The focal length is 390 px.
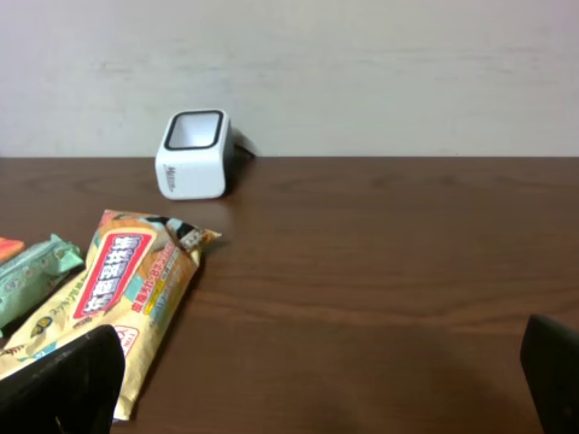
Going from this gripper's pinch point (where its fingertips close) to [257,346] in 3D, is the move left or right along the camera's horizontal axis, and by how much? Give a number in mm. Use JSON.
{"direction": "left", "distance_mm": 31}

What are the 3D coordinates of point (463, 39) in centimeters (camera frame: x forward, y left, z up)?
(49.3, -22.8, 23.2)

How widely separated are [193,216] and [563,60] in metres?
0.518

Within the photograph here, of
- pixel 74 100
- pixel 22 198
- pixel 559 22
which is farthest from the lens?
pixel 74 100

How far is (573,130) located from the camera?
1.727 feet

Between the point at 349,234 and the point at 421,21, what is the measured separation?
29.9cm

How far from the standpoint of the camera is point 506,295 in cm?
32.4

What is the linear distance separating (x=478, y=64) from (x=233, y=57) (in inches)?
13.31

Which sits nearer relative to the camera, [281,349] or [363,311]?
[281,349]

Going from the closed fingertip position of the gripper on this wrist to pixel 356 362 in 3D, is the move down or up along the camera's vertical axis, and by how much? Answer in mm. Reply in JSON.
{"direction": "down", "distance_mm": 72}

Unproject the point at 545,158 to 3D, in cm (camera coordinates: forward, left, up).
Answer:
(54.0, -37.1, 8.5)

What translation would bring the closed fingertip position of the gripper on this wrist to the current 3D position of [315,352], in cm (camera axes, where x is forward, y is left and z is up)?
(20.2, -1.4, -6.8)

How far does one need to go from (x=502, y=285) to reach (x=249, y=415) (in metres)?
0.238

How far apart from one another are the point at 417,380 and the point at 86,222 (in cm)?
42.9

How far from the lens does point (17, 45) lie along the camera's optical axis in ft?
2.030

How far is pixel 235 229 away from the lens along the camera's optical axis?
0.456 m

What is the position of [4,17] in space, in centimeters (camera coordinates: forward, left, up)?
(60.0, 42.0, 29.5)

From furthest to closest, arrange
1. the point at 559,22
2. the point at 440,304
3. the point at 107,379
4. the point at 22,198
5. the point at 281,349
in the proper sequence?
the point at 22,198, the point at 559,22, the point at 440,304, the point at 281,349, the point at 107,379

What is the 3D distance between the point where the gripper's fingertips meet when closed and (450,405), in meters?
0.203

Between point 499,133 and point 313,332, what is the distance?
427mm

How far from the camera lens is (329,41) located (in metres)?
0.526

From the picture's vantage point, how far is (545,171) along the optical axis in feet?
1.667

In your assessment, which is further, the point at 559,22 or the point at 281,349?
the point at 559,22

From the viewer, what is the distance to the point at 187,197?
0.524 meters

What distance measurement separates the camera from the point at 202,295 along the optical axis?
0.365 metres

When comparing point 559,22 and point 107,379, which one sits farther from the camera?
point 559,22

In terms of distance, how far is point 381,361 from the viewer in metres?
0.283
